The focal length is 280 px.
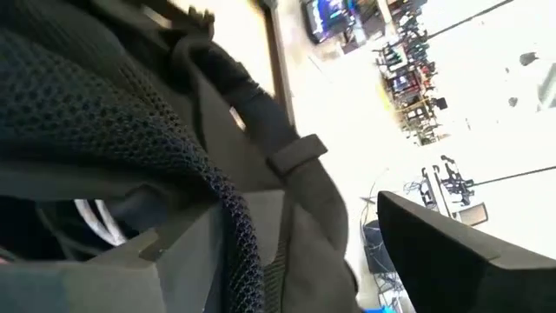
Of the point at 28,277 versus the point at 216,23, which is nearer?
the point at 28,277

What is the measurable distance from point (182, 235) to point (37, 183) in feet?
0.220

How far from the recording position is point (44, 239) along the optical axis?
13.3 centimetres

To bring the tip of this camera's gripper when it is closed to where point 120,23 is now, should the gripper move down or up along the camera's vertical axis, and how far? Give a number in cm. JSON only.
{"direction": "up", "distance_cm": 12.2}

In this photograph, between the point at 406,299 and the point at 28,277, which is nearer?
the point at 28,277

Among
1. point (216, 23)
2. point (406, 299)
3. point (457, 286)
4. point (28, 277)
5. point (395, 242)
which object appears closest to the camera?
point (28, 277)

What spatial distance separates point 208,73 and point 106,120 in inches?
8.17

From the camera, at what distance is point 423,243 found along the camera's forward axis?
7.7 cm

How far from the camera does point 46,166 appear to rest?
95mm

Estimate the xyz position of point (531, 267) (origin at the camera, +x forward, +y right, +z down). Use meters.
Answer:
(0.054, 0.050, 0.022)

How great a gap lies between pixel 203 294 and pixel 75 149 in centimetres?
6.3

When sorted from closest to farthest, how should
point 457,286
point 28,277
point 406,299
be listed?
point 28,277
point 457,286
point 406,299

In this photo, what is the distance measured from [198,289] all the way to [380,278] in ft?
9.437

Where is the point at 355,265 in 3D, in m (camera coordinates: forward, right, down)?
(2.296, 0.647, 0.890)

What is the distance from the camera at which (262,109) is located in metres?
0.321

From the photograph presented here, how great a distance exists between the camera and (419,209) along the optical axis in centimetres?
8.6

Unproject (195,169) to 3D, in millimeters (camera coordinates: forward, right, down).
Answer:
(99, -28, 4)

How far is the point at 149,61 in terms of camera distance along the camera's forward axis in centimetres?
23.6

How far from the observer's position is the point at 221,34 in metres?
0.358

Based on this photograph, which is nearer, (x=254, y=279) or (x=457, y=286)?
(x=457, y=286)

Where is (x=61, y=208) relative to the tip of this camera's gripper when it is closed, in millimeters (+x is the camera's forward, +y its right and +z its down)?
(26, -115, 6)

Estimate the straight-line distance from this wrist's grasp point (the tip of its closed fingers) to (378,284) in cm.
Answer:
286.9

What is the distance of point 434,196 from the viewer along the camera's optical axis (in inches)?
101.81

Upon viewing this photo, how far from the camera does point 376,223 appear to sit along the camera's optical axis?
8.681 feet

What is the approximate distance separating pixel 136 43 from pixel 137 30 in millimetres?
10

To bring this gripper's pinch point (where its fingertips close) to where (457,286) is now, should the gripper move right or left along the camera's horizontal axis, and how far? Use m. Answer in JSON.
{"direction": "right", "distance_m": 0.032}

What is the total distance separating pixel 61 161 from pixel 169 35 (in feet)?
0.656
